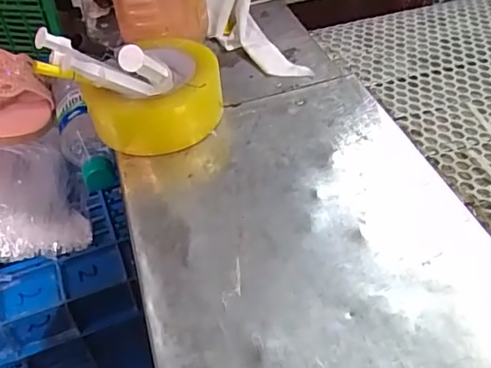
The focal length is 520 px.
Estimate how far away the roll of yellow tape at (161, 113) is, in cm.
47.8
